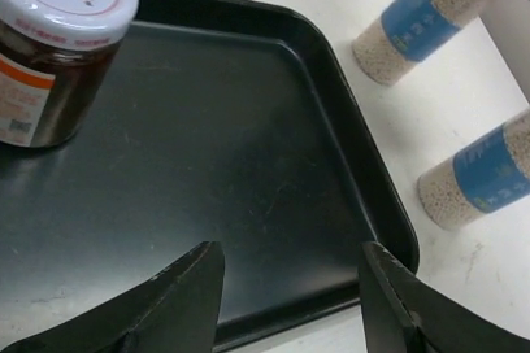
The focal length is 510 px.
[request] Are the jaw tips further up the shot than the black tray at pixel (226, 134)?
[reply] no
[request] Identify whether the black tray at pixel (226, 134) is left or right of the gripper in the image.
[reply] left
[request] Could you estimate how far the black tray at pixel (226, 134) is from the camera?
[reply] 34.3 centimeters
